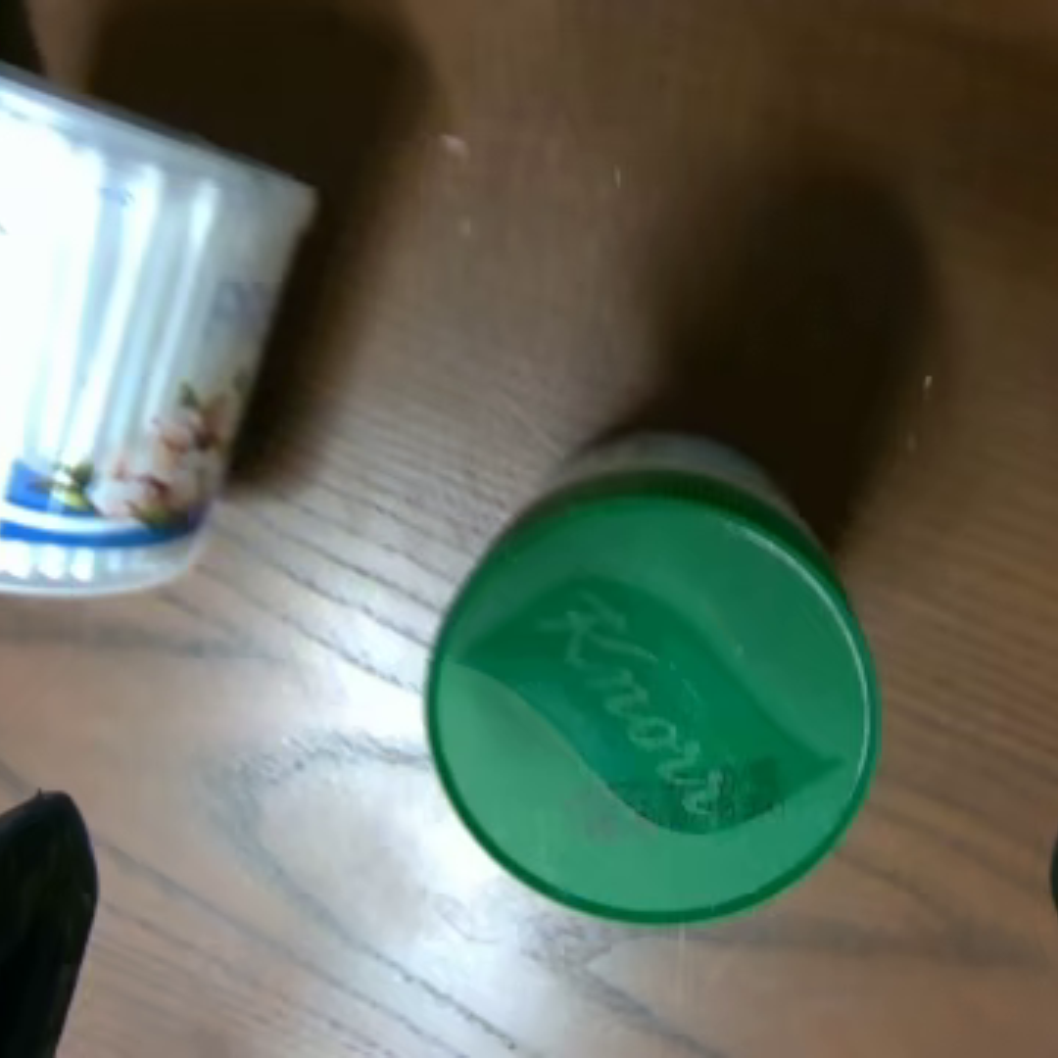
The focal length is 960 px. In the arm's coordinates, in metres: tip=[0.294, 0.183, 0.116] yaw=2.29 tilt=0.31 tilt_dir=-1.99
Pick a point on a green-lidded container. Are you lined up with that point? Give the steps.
Green-lidded container: at (653, 677)
Going straight down, the gripper lands at: (595, 725)
Offset right in the picture ≈ 0.009 m
Offset up in the picture ≈ 0.007 m
Picture right, in the arm's axes = (cos(yaw), sin(yaw)) = (cos(2.29), sin(2.29)) = (-0.659, 0.752)
Picture up, in the arm's axes = (-sin(yaw), cos(yaw)) = (-0.752, -0.659)
Move = offset right × picture right + offset up × picture up = 0.009 × (-0.659, 0.752) + 0.007 × (-0.752, -0.659) = (-0.011, 0.002) m
Target = tip + move = (0.294, 0.183) + (-0.011, 0.002) = (0.283, 0.185) m
Length of the move = √((-0.011)² + 0.002²) = 0.011 m
Lined up (within 0.02 m)? 0.011 < 0.02, so yes
